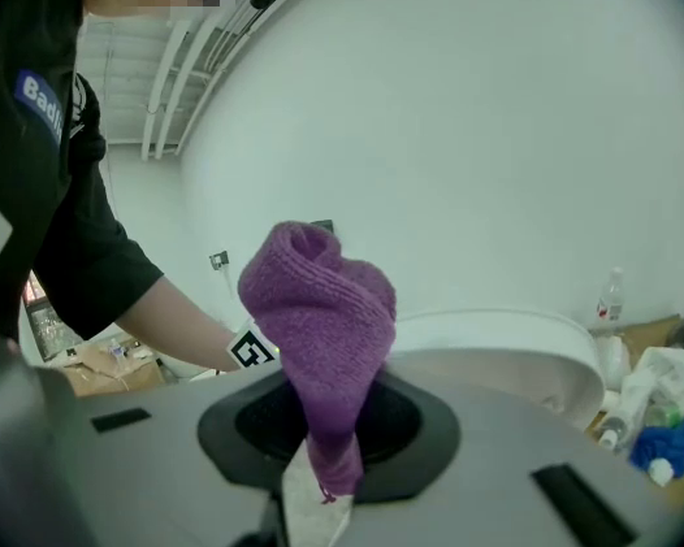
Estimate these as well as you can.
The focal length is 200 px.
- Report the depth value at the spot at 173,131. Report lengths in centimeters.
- The estimated depth of the spot at 173,131 from the camera is 146.2 centimeters.
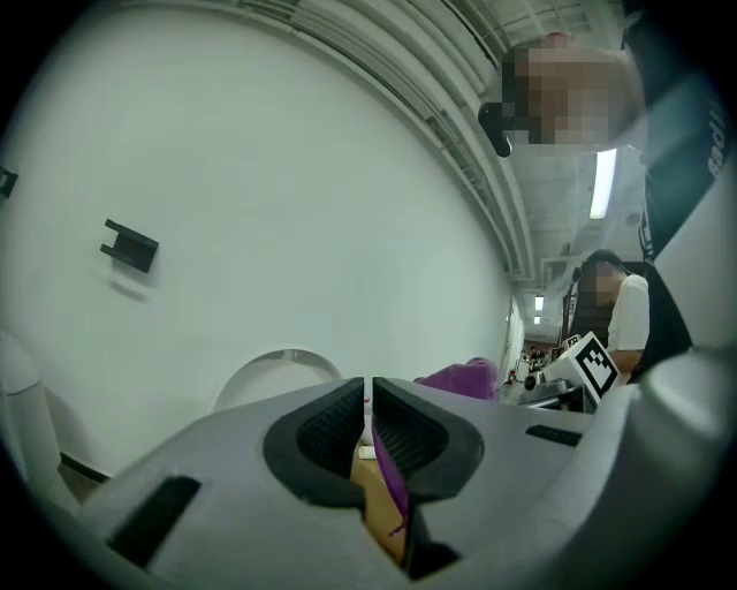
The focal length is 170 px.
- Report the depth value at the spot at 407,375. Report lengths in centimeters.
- The estimated depth of the spot at 407,375 from the camera is 98.5 centimeters.
